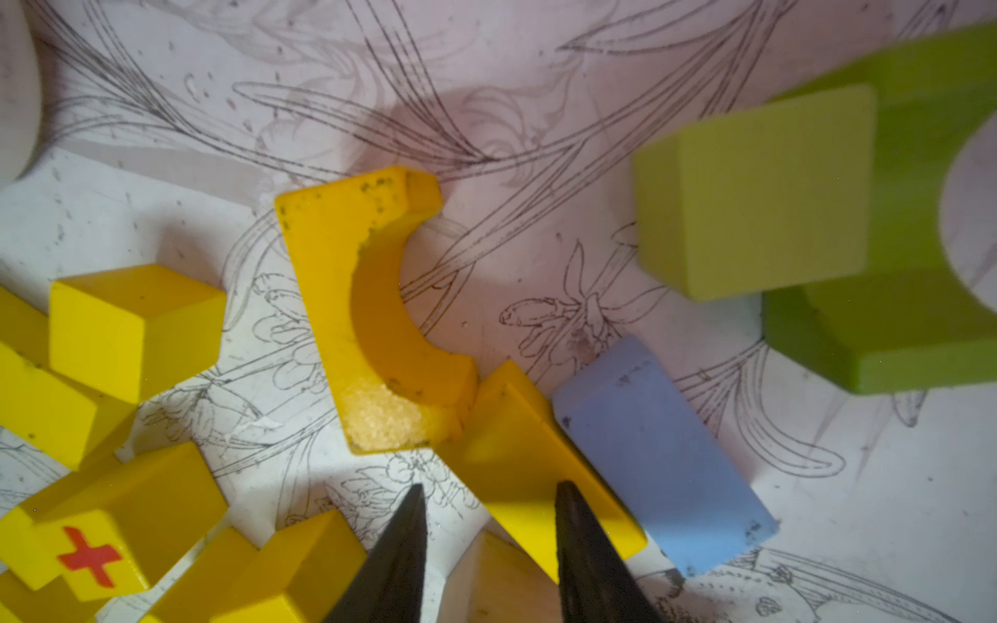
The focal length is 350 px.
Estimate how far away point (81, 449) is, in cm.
11.2
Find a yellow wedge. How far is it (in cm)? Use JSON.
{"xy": [539, 464], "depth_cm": 9.5}
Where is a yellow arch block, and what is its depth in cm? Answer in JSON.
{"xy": [372, 313], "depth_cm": 8.4}
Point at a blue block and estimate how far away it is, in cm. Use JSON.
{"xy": [664, 458], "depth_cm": 9.1}
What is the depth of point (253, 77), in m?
0.09
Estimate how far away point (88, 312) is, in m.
0.09
